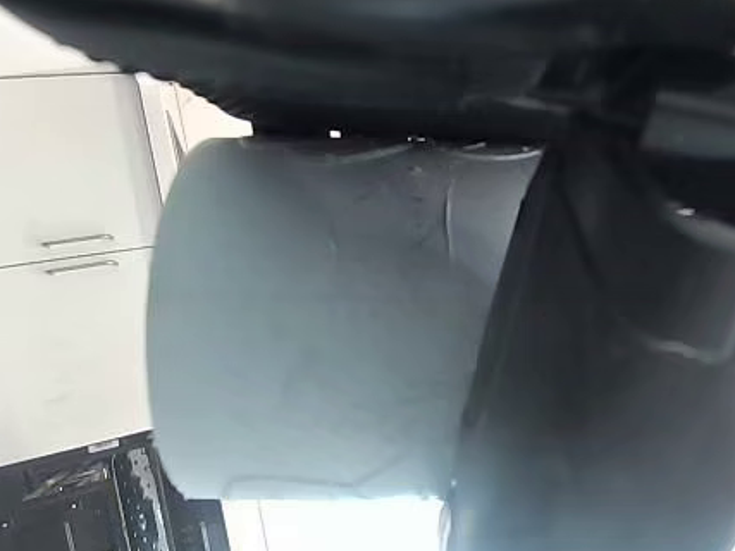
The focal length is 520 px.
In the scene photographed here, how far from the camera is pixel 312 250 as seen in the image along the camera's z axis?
77mm

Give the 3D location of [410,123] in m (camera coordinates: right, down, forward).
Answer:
(0.006, -0.022, 0.074)

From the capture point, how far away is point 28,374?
1.42m

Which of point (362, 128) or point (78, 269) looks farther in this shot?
point (78, 269)

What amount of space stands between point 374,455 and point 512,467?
0.060ft

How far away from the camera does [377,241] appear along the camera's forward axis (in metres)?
0.08

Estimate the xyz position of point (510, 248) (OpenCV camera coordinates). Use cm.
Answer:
(1.8, -0.3, 6.3)

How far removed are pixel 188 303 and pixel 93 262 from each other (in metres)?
1.52

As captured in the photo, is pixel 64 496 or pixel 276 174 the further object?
pixel 64 496

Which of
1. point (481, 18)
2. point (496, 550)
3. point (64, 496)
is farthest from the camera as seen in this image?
point (64, 496)

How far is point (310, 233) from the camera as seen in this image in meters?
0.08

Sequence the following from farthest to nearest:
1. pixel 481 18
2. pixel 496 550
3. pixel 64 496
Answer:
pixel 64 496 > pixel 496 550 > pixel 481 18

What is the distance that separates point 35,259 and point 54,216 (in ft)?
0.37

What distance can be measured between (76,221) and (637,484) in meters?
1.59

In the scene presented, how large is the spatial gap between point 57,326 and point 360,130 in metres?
1.55

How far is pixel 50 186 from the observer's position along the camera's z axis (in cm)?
145.0

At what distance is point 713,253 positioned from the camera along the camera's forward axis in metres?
0.04

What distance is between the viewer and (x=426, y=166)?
76mm

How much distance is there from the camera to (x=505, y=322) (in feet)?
0.21

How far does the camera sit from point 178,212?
83 millimetres

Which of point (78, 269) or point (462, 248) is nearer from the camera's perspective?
point (462, 248)

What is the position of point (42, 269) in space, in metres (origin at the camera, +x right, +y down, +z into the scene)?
(-0.777, -0.018, 1.439)

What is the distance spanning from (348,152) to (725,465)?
0.06 m
